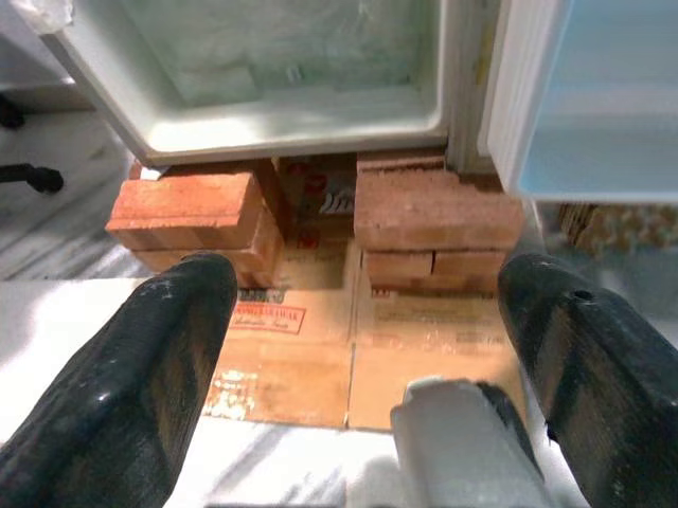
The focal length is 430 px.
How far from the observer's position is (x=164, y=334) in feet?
0.210

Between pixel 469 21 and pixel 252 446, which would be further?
pixel 252 446

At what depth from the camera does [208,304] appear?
0.262ft

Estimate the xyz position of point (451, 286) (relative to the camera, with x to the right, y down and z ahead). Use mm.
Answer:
(162, 49, 641)

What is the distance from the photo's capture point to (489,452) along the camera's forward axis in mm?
200

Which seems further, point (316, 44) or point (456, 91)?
point (316, 44)

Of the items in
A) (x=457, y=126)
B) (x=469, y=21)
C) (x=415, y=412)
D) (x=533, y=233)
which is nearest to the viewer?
(x=415, y=412)

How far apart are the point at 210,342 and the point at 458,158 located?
462mm

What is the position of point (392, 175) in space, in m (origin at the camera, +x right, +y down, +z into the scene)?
(0.065, -0.101, 0.560)

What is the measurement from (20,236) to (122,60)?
1.926 feet

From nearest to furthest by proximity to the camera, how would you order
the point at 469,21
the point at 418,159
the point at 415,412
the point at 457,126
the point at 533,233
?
the point at 415,412
the point at 469,21
the point at 457,126
the point at 418,159
the point at 533,233

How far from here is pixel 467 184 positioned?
0.529 meters

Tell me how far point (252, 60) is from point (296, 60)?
5.7 centimetres

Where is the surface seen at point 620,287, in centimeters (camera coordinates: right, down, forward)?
(40.7, 5.1, 63.2)

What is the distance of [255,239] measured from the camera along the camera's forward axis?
631 millimetres

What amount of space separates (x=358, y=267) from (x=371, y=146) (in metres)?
0.233

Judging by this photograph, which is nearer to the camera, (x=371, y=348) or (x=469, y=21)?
(x=469, y=21)

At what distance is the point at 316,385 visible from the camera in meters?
0.634

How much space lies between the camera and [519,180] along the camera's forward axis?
404 millimetres

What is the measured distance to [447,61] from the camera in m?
0.405

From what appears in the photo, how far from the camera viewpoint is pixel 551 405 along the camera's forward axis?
0.263ft

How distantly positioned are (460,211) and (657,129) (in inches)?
7.92

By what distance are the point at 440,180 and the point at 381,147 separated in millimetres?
85
